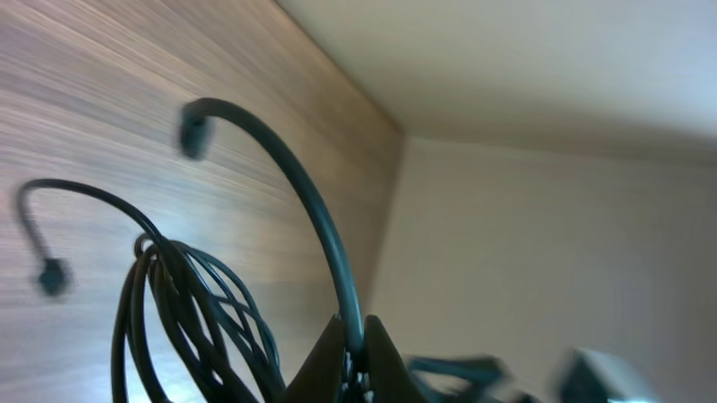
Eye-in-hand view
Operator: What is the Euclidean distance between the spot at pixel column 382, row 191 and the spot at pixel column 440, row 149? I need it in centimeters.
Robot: Roughly 20.1 cm
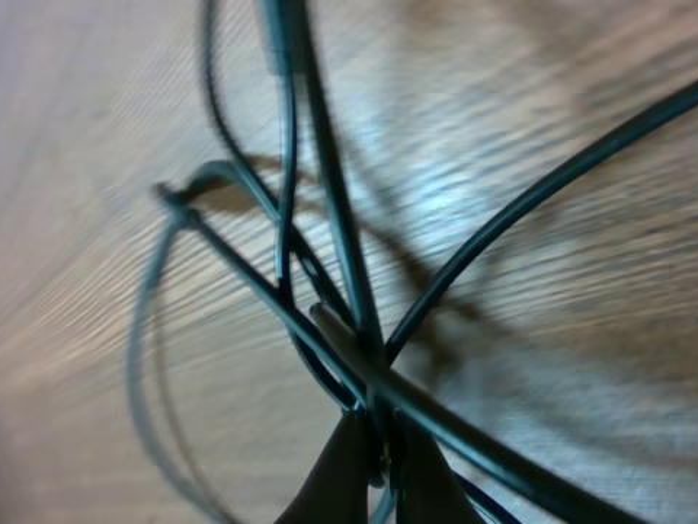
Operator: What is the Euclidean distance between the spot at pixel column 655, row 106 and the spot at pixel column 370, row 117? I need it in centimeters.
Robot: Roughly 5.9 cm
